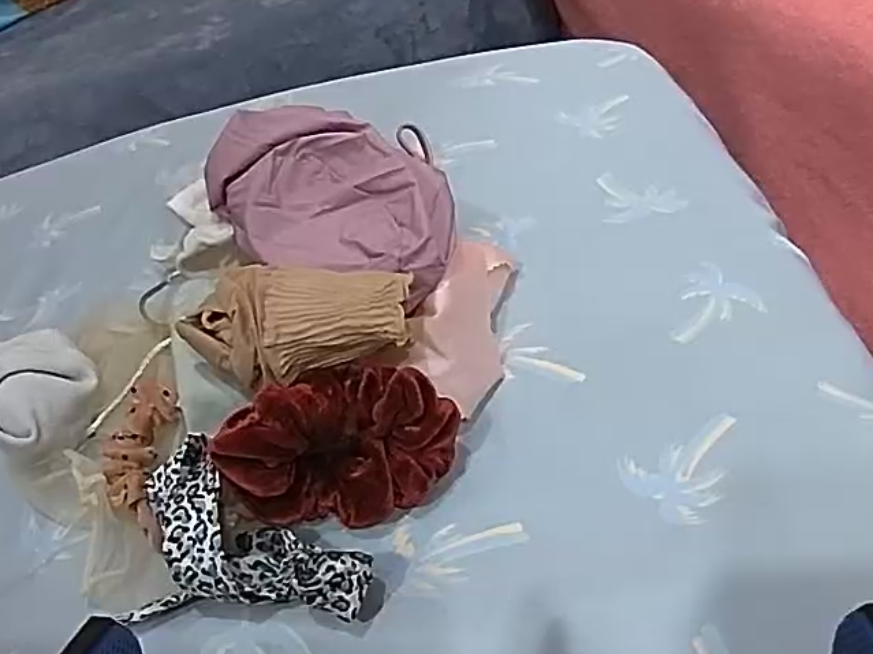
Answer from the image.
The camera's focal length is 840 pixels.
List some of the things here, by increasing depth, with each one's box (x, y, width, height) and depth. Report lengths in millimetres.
leopard print fabric scrunchie: [119, 433, 261, 190], 273 mm
tan ribbed cloth: [176, 266, 235, 123], 277 mm
dark red velvet scrunchie: [209, 365, 251, 163], 298 mm
pink cloth: [396, 240, 120, 182], 321 mm
pink cloth: [205, 105, 250, 205], 335 mm

